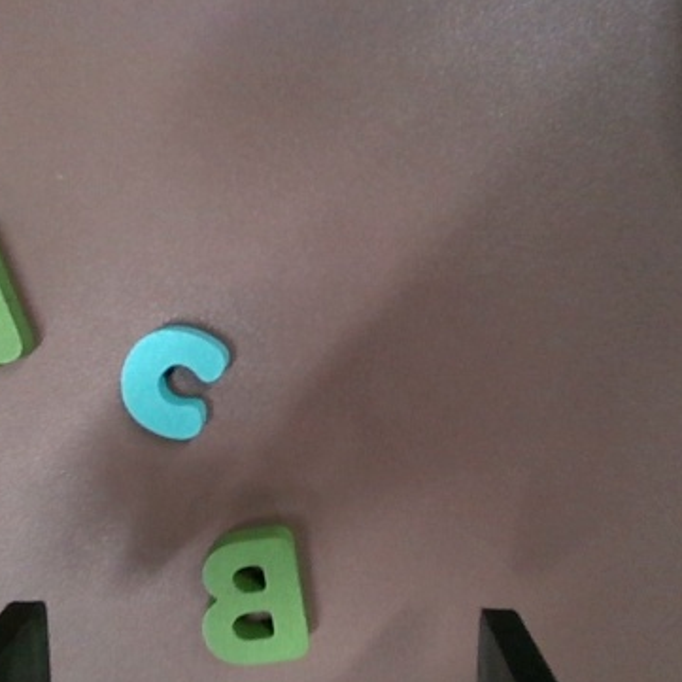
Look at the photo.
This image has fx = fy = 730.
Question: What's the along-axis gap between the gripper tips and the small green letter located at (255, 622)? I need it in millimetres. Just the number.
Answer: 15

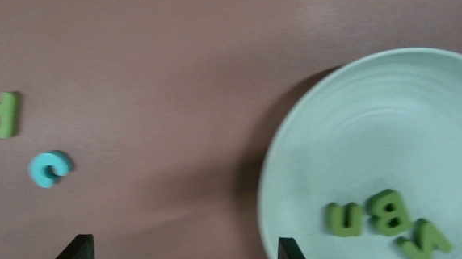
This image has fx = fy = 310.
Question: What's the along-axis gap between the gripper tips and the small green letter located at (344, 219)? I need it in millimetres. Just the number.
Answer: 64

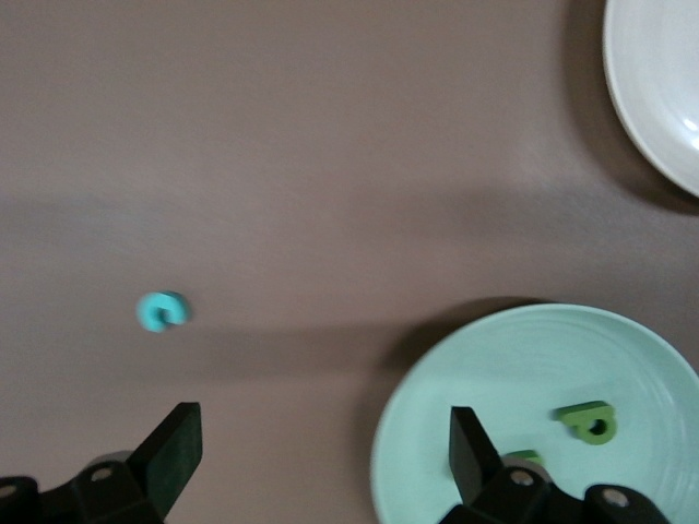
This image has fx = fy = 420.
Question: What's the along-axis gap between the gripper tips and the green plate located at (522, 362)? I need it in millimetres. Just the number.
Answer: 89

